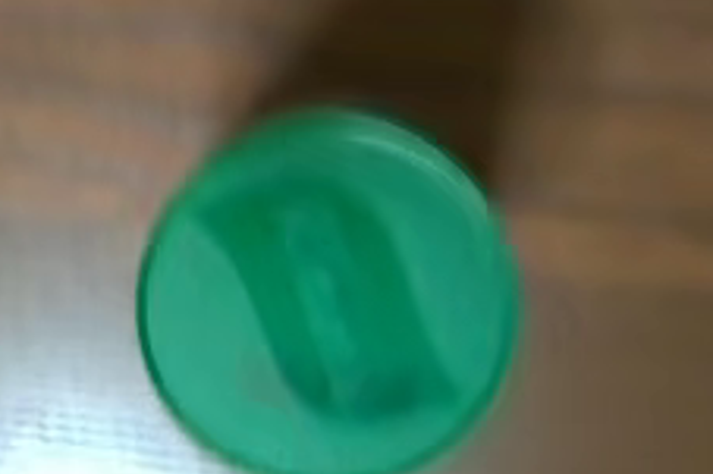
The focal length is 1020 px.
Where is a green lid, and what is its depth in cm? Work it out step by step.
Position in the image: (331, 268)
Edges: (197, 436), (464, 169)
Apparent size = sqrt((464 - 197)^2 + (436 - 169)^2) = 378 px
Real size: about 6.4 cm
Distance = focal length * real size / apparent size = 1020 * 6.4 / 378 = 17.3 cm
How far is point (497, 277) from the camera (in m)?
0.171
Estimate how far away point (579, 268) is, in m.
0.252
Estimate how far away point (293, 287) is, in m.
0.172
